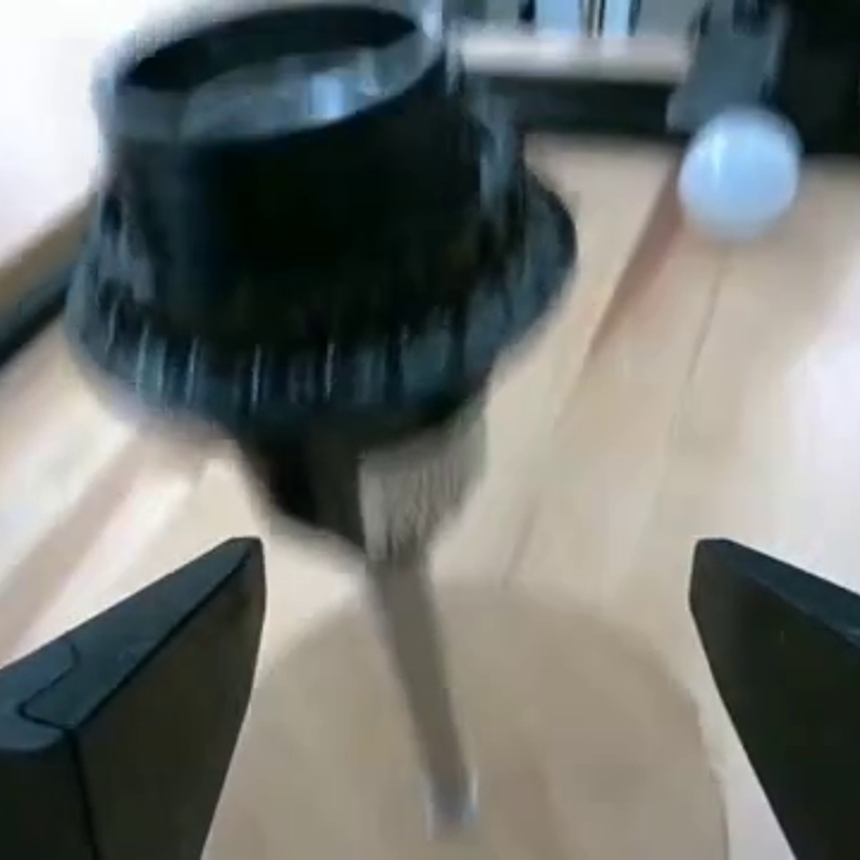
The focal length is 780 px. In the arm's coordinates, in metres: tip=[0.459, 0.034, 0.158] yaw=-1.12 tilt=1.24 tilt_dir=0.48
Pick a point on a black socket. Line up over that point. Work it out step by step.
Black socket: pixel (321, 204)
Going straight down, the gripper lands at: (481, 571)
Offset right in the picture ≈ -0.016 m
Offset up in the picture ≈ 0.007 m
Picture right, in the arm's axes = (cos(yaw), sin(yaw)) = (cos(-1.12), sin(-1.12)) = (0.436, -0.900)
Picture up, in the arm's axes = (-sin(yaw), cos(yaw)) = (0.900, 0.436)
Move = offset right × picture right + offset up × picture up = -0.016 × (0.436, -0.900) + 0.007 × (0.900, 0.436) = (-0.001, 0.017) m
Target = tip + move = (0.459, 0.034) + (-0.001, 0.017) = (0.458, 0.051) m
Distance to move = √((-0.001)² + 0.017²) = 0.017 m
Lined up before moving (within 0.02 m)? 0.017 < 0.02, so yes
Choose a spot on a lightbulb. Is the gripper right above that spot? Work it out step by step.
Lightbulb: pixel (739, 166)
Going straight down, the gripper lands at: (481, 571)
Offset right in the picture ≈ 0.163 m
Offset up in the picture ≈ 0.348 m
Picture right, in the arm's axes = (cos(yaw), sin(yaw)) = (cos(-1.12), sin(-1.12)) = (0.436, -0.900)
Picture up, in the arm's axes = (-sin(yaw), cos(yaw)) = (0.900, 0.436)
Move = offset right × picture right + offset up × picture up = 0.163 × (0.436, -0.900) + 0.348 × (0.900, 0.436) = (0.384, 0.005) m
Target = tip + move = (0.459, 0.034) + (0.384, 0.005) = (0.843, 0.039) m
Distance to move = √(0.384² + 0.005²) = 0.384 m
Lined up (within 0.02 m)? 0.384 ≥ 0.02, so no
